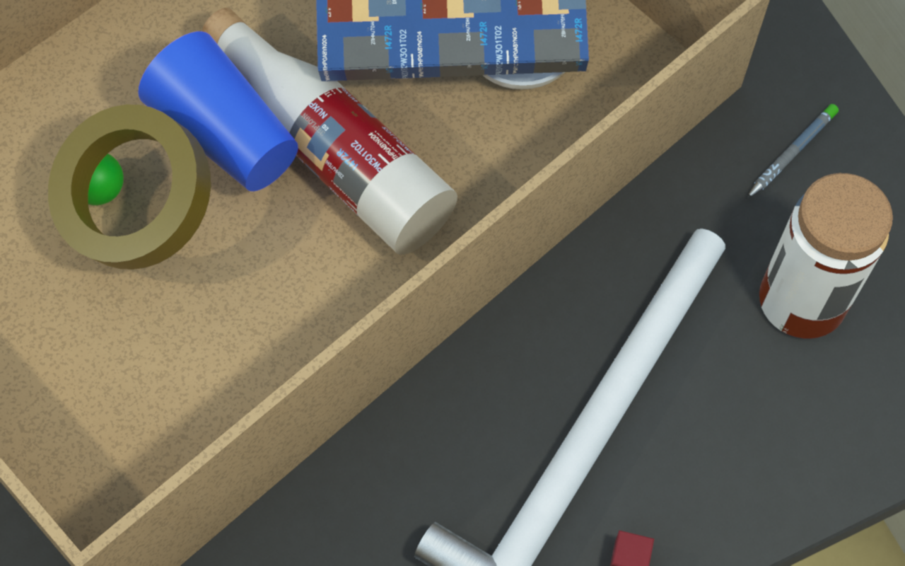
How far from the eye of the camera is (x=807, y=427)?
105.0 centimetres

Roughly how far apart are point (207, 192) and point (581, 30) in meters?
0.284

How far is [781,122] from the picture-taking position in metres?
1.158

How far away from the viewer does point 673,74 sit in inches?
40.71

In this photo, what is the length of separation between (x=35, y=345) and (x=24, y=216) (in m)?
0.104

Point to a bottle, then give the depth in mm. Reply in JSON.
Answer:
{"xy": [341, 140], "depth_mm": 1075}

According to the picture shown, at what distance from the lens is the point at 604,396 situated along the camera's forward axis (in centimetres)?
103.2

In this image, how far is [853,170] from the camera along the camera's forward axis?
114.0 centimetres

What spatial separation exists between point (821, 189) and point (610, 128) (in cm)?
14.3

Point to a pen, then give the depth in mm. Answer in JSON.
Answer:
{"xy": [794, 149], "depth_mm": 1138}

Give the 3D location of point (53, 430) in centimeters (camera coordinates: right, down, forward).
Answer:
(-27.1, 10.0, 103.9)

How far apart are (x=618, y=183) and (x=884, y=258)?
200 mm

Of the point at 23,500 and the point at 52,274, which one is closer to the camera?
the point at 23,500

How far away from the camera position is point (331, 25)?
107.7 centimetres

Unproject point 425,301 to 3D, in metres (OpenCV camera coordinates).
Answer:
(-0.017, 0.012, 0.991)

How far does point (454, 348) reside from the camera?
3.520ft

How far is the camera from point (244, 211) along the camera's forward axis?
1.115 meters

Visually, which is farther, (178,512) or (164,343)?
(164,343)
